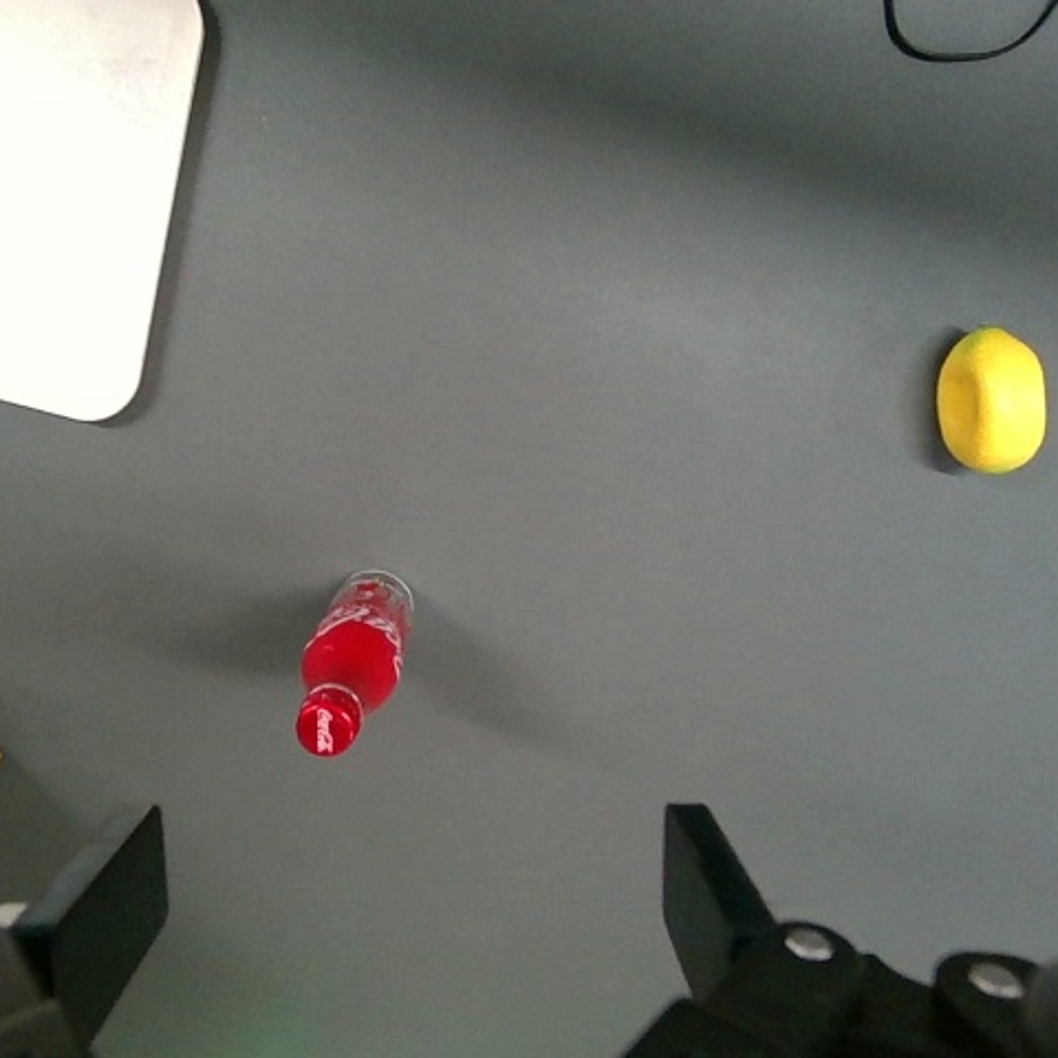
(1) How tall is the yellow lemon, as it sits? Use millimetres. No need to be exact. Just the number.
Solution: 47
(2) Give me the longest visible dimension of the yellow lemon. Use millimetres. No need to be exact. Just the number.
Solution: 86
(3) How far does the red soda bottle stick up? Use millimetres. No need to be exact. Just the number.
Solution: 189
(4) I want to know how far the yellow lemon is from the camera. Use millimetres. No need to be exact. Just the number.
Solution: 493
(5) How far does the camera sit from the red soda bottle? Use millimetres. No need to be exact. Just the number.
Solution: 432
